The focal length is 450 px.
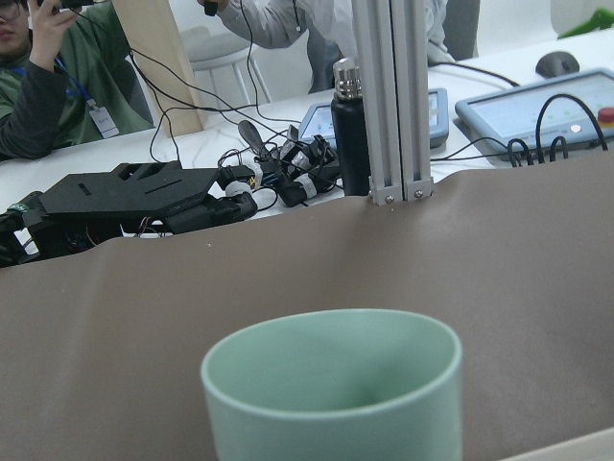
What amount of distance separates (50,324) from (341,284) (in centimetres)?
29.9

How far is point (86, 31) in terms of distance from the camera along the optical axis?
117.2cm

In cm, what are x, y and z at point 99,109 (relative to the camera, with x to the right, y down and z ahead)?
(-56.9, -33.7, 121.9)

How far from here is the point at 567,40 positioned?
3.529 ft

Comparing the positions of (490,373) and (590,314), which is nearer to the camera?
(490,373)

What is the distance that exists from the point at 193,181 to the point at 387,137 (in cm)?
27.6

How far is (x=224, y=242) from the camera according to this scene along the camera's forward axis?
0.508 metres

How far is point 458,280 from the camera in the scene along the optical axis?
395 mm

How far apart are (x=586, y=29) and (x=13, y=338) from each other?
4.606ft

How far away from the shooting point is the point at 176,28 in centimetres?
99.5

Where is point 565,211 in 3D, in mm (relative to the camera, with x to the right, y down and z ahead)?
(255, -21, 440)

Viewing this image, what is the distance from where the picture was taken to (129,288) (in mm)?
472

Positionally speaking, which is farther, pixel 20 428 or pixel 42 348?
pixel 42 348

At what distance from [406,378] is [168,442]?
0.212 m

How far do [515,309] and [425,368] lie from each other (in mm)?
201

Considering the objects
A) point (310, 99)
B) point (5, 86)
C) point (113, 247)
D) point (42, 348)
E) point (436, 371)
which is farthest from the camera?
point (5, 86)

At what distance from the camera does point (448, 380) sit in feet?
0.526

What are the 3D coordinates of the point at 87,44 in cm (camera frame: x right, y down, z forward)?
(-58.2, -49.9, 117.8)

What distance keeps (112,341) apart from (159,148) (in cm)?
71.6

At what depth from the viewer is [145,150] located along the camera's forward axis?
3.470 ft

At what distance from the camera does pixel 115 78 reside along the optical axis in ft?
4.121

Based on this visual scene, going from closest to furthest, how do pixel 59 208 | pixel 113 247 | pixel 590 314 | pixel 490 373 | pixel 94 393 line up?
pixel 490 373, pixel 590 314, pixel 94 393, pixel 113 247, pixel 59 208

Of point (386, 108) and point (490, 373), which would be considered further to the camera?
point (386, 108)
